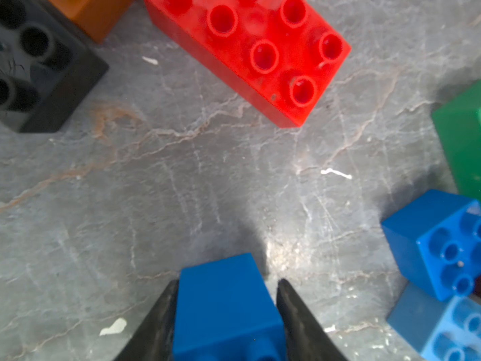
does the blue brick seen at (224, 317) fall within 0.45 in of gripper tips nope
